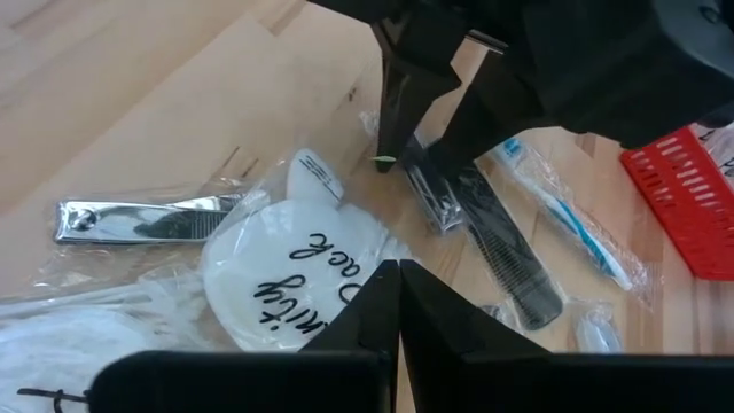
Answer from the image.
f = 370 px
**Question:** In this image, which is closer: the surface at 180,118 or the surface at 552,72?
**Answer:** the surface at 552,72

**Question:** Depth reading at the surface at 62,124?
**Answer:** ~14.4 centimeters

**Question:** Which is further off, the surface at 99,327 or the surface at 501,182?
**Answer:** the surface at 501,182

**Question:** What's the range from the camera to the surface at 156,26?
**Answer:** ~17.5 centimeters

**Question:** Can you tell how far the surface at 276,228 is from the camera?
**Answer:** ~13.7 centimeters

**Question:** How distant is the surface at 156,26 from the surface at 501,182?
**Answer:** ~21.2 centimeters

